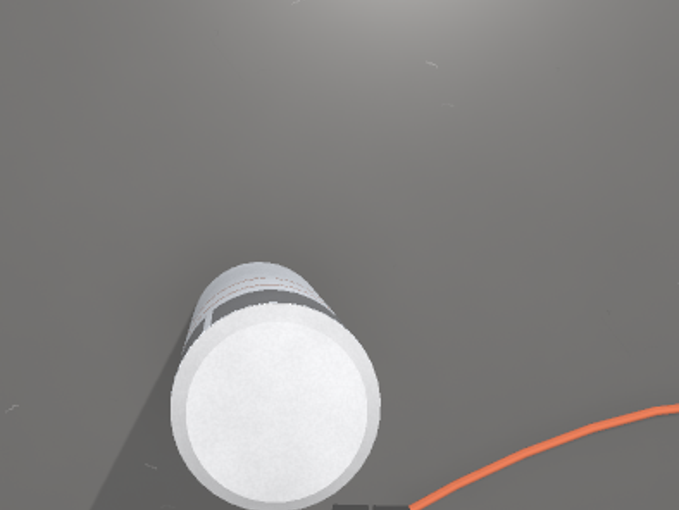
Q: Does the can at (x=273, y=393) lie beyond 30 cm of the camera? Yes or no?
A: No.
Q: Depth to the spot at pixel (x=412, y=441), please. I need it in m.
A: It's roughly 0.356 m from the lens.
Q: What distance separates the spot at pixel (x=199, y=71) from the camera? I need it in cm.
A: Roughly 33.4 cm.
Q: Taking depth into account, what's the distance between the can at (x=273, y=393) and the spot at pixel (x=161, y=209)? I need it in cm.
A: Around 14.6 cm.
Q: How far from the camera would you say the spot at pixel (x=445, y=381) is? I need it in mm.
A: About 356 mm.
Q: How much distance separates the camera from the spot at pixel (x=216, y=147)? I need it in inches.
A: About 13.3 in.
